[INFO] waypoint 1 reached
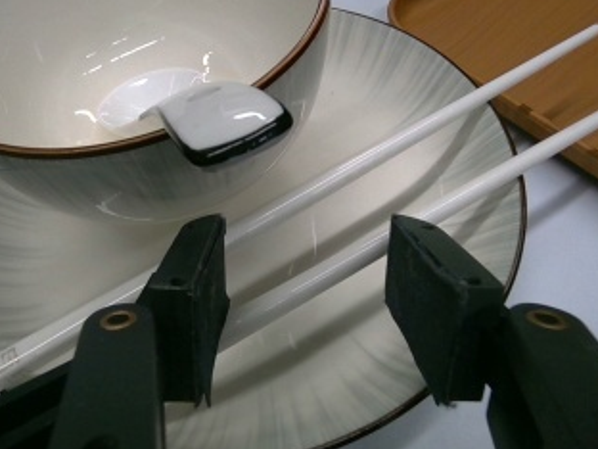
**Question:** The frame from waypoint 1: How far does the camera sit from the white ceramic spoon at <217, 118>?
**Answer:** around 6.4 cm

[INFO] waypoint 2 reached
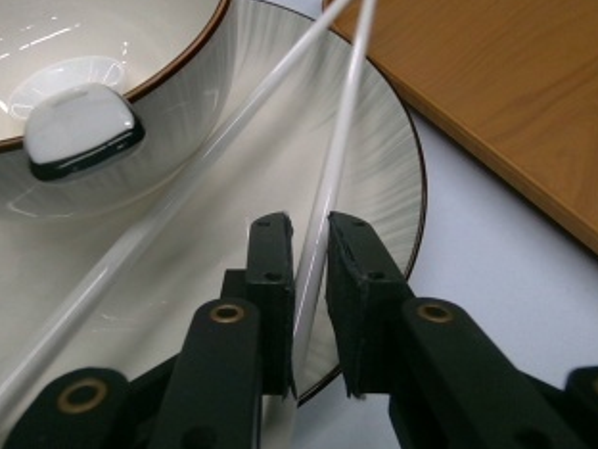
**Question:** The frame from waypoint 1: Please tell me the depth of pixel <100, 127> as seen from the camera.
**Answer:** around 14.3 cm

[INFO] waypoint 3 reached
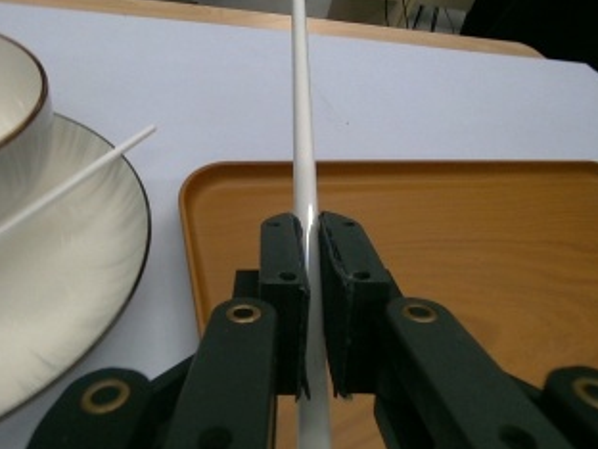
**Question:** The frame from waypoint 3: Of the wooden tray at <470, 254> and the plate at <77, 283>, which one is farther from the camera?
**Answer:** the wooden tray

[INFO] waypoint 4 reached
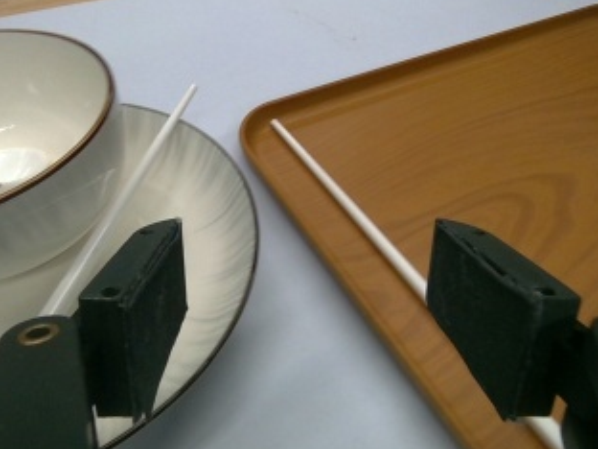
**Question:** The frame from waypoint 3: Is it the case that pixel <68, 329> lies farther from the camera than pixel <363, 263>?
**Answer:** yes

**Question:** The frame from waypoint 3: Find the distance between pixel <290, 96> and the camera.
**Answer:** around 34.1 cm

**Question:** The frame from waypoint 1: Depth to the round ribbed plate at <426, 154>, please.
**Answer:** around 15.6 cm

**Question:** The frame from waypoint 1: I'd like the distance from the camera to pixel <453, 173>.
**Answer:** around 14.6 cm

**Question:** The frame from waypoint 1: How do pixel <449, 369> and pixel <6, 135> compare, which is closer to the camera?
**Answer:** pixel <449, 369>

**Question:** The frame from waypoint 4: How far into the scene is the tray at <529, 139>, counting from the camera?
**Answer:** around 26.3 cm

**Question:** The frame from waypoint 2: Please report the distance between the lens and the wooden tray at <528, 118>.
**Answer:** around 17.9 cm

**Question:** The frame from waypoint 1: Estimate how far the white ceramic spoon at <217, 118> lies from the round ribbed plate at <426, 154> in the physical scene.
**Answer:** around 10.9 cm

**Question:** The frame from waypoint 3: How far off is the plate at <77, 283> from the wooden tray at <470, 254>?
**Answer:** around 22.2 cm

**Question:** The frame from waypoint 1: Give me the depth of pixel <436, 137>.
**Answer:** around 15.6 cm

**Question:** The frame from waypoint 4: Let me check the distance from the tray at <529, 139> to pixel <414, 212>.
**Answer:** around 10.5 cm

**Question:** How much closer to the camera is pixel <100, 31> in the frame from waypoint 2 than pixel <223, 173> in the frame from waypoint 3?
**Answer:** 9.5 cm

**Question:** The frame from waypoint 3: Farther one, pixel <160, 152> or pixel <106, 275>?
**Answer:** pixel <160, 152>

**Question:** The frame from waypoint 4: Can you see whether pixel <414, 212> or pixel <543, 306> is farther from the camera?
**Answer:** pixel <414, 212>

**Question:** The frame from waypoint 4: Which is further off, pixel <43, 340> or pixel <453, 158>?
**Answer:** pixel <453, 158>

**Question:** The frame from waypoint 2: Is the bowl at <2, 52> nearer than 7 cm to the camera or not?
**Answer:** no

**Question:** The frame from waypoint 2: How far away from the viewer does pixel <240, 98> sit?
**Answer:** around 17.4 cm

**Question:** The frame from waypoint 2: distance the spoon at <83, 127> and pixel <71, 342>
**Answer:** around 7.8 cm

